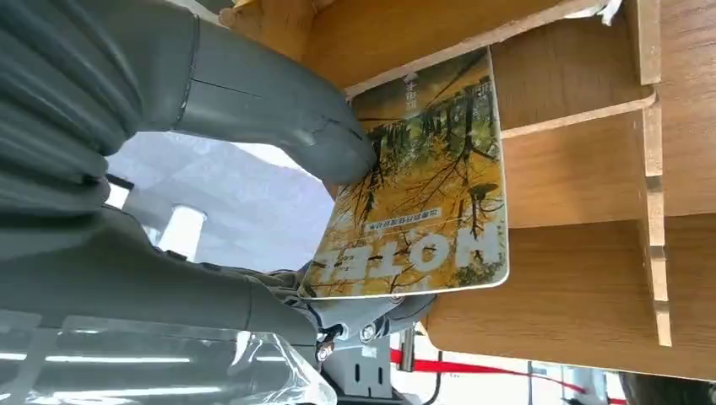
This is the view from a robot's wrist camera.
- Which is farther away in this picture, pixel (404, 353) or pixel (384, 372)?
A: pixel (404, 353) B: pixel (384, 372)
- A
- what depth is pixel (339, 369) at
A: 395.9 centimeters B: 786.2 centimeters C: 100.4 centimeters D: 199.3 centimeters
- C
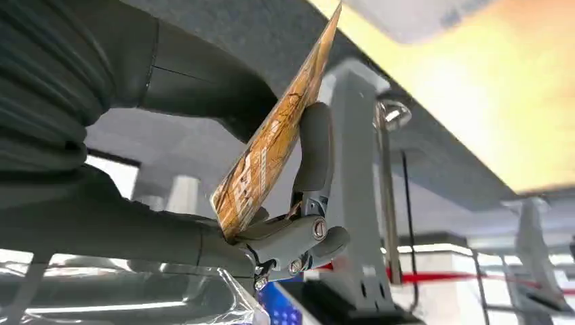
- what depth is pixel (346, 128) at
A: 123.7 centimeters B: 199.7 centimeters
- A
